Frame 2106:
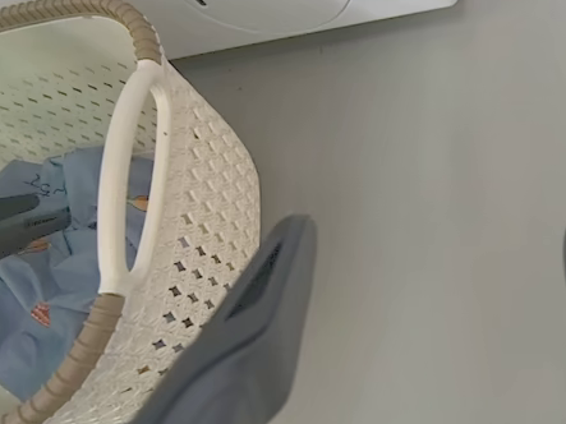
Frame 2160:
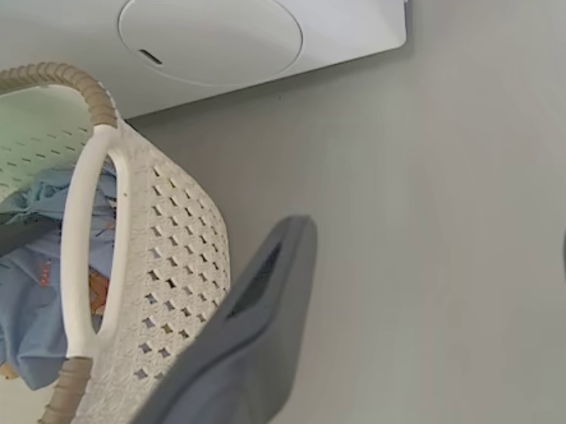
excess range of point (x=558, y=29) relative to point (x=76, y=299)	8 cm
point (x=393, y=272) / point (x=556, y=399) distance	11 cm
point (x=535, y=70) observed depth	36 cm
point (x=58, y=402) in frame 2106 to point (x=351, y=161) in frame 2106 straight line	21 cm
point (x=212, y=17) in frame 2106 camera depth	41 cm
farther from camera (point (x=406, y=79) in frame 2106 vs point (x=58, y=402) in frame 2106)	point (x=406, y=79) in frame 2106
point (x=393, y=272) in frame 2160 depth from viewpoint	37 cm
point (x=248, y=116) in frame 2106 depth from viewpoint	44 cm
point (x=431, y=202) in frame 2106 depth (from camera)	36 cm
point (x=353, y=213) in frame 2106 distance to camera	38 cm
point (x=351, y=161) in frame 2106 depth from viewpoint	39 cm
